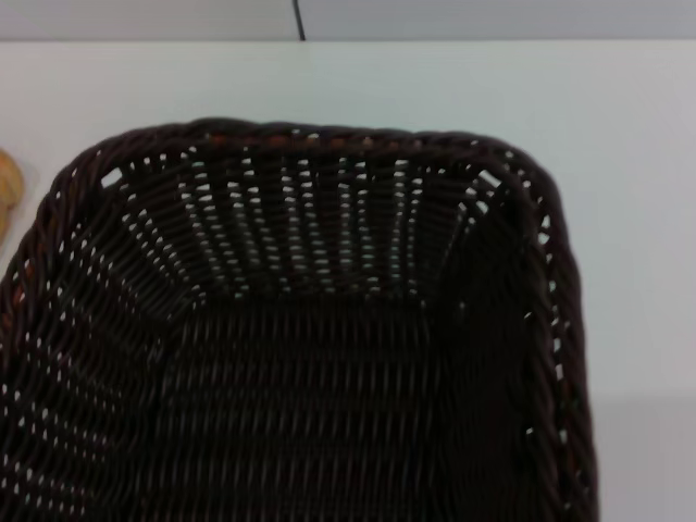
### distance camera point <576, 30>
(in cm) Say it as you would aloud.
Forty-four centimetres.

### Estimate the distance from the camera to point <148, 295>. (in cm) Say it as you would aloud.
Thirty-three centimetres.

### So how far away from us is point <610, 373> in this picture in cm? Say it as you would aloud.
Thirty-three centimetres.

### Which is further off, point <369, 48> or point <109, 438>?
Point <369, 48>.

